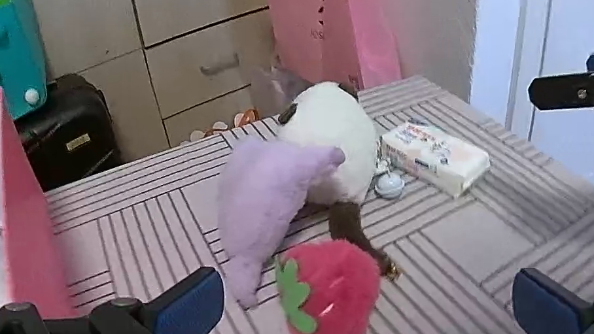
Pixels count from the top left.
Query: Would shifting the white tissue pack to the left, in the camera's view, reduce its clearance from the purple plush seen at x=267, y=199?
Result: yes
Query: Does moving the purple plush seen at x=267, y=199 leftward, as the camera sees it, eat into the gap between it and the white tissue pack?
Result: no
